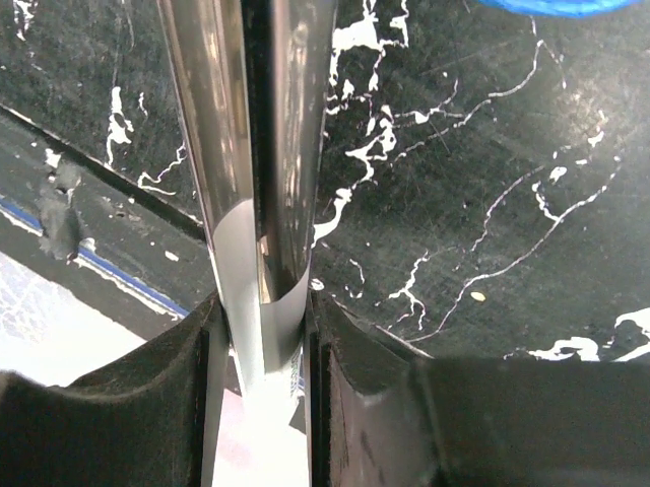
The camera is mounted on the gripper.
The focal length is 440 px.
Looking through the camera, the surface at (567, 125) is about 13 cm away.
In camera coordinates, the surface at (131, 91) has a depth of 17 cm.
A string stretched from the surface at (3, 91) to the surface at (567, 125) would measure 22 cm.
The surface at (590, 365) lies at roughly 4 cm from the camera.
